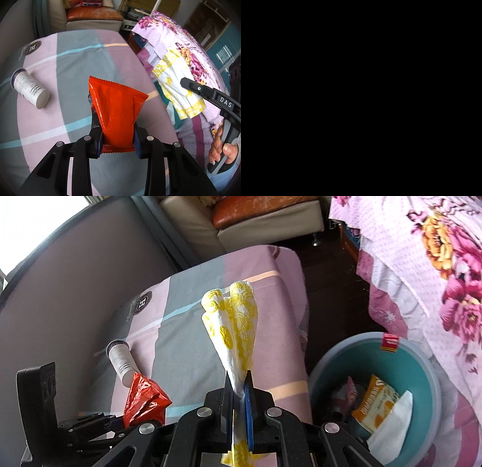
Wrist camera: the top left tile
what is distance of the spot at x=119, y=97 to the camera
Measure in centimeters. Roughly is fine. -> 11 cm, roughly.
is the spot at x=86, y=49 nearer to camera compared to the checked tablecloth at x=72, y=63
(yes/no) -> No.
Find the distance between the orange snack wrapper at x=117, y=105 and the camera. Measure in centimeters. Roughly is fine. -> It's 10 cm away.
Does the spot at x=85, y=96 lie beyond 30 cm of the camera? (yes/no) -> No.
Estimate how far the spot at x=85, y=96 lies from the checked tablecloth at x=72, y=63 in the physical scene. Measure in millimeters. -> I'd say 104 mm.
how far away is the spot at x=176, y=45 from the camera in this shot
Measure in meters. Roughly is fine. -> Roughly 0.39 m from the viewpoint.
